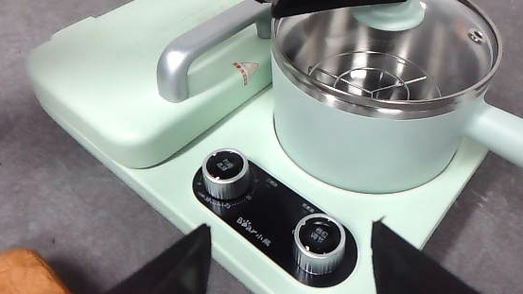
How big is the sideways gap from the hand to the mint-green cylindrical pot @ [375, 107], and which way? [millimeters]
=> Probably 50 millimeters to the right.
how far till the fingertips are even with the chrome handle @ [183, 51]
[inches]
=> About 8.2 inches along the axis.
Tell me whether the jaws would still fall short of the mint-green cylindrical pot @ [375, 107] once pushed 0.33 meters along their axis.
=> no
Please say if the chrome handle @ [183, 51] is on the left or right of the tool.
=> I'd say left.
